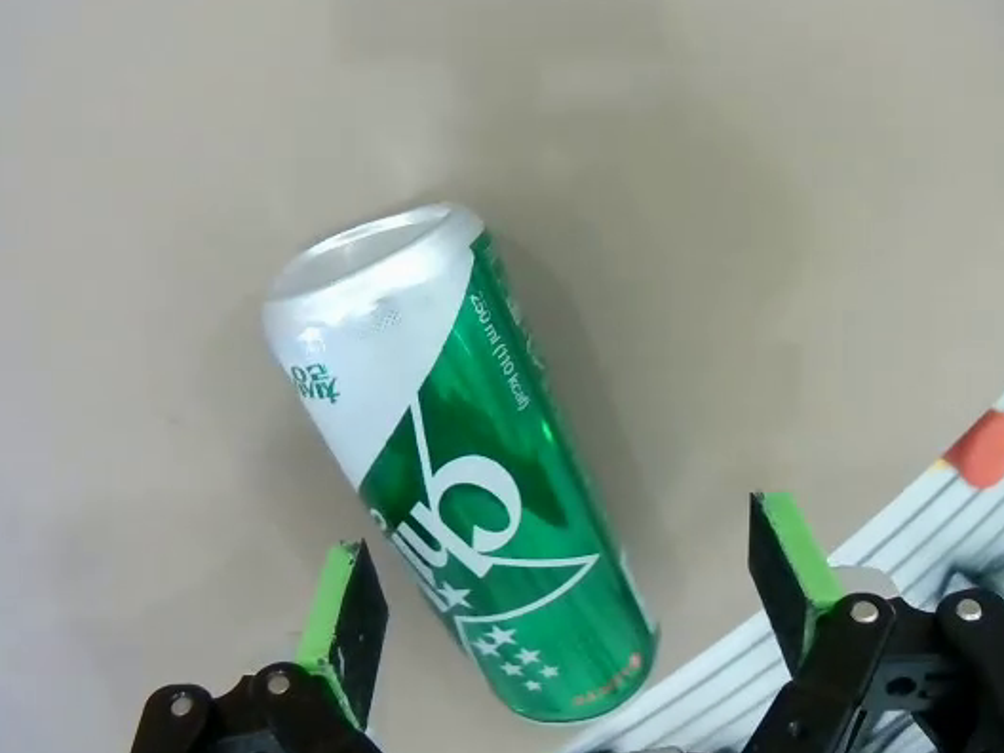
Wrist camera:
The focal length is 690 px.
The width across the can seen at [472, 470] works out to 0.045 m.
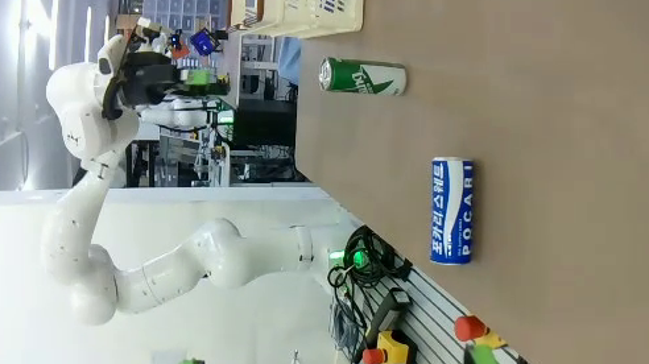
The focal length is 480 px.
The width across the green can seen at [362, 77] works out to 0.052 m.
